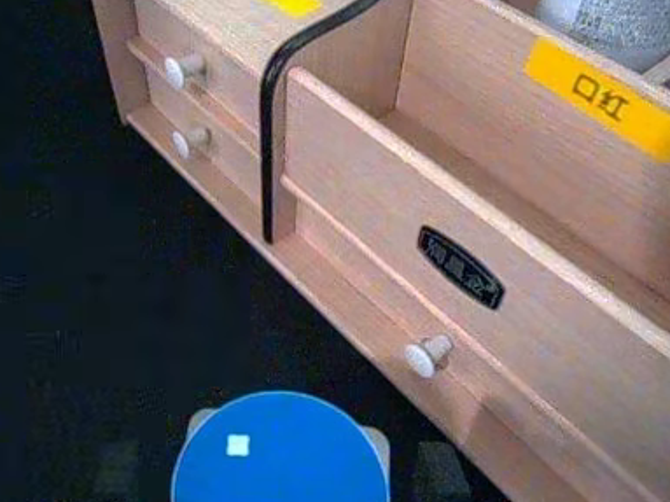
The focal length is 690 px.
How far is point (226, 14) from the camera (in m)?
0.252
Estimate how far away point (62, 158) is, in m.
0.326
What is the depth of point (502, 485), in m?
0.216
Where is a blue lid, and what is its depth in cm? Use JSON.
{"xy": [280, 499], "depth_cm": 16.8}
